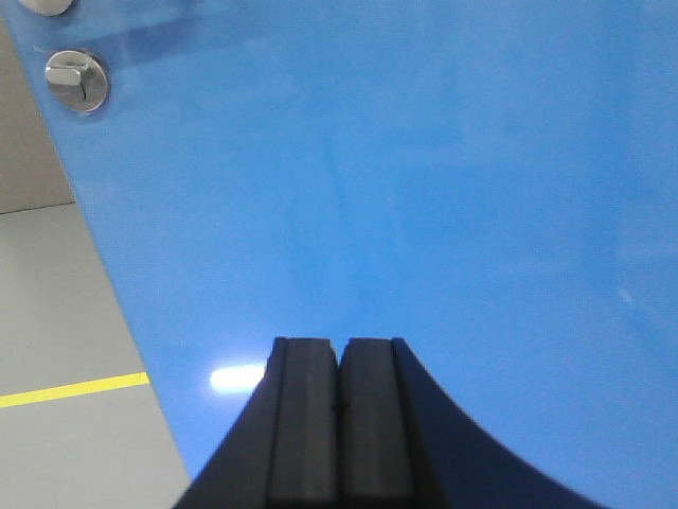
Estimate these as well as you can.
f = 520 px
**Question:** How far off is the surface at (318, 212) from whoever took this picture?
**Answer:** 50.1 centimetres

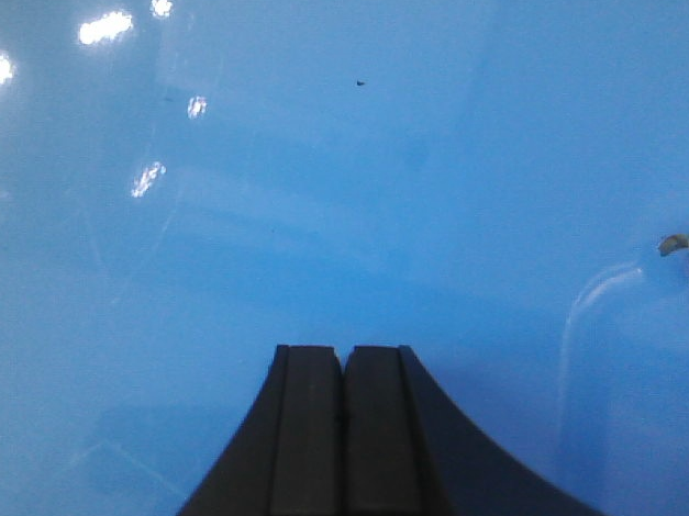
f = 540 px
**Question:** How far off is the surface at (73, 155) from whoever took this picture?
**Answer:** 16.9 centimetres

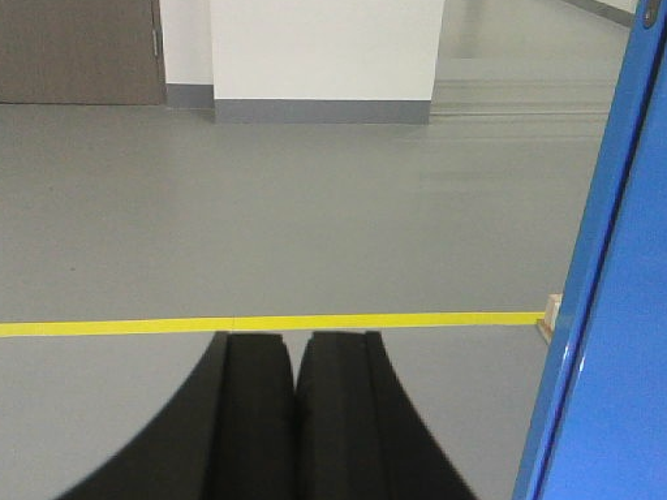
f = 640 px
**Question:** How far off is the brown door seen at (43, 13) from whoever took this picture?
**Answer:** 279.8 centimetres

